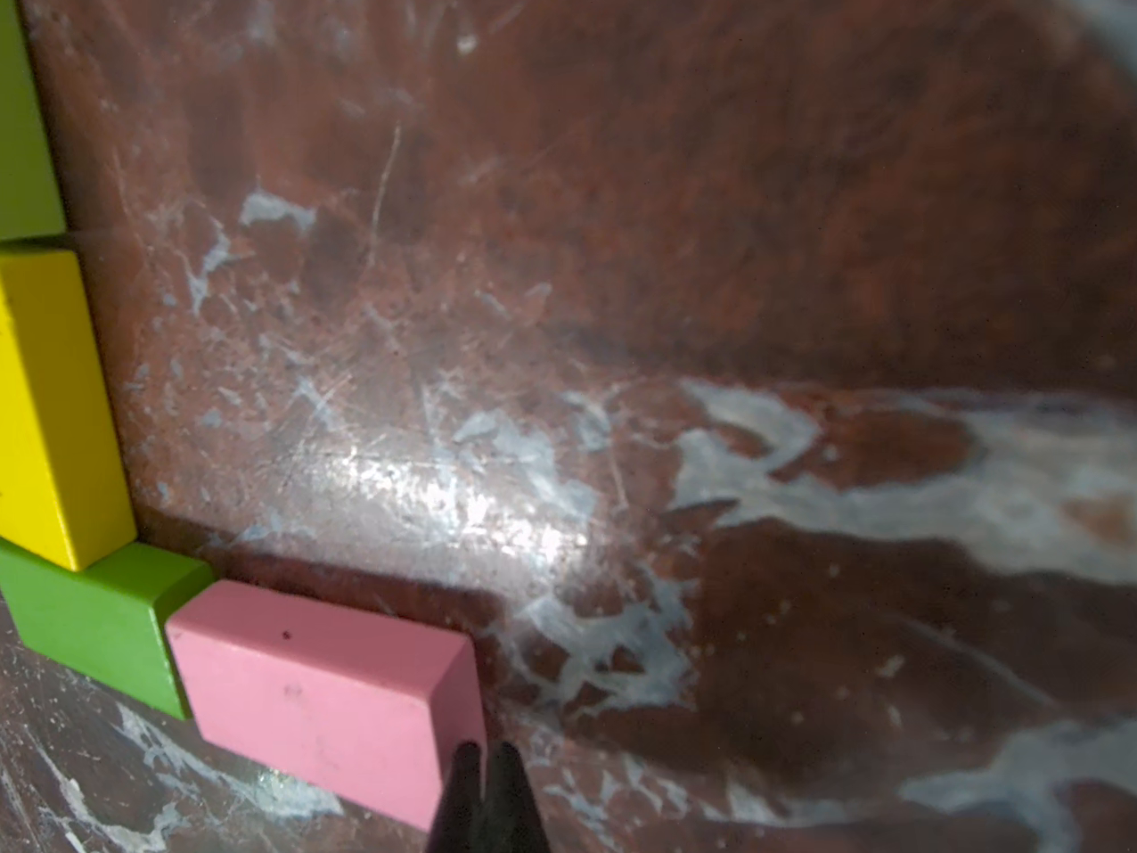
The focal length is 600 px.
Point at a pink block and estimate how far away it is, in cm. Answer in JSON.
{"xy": [337, 693], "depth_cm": 10.0}
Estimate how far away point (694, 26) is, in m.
0.060
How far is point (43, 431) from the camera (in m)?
0.115
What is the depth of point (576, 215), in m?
0.072
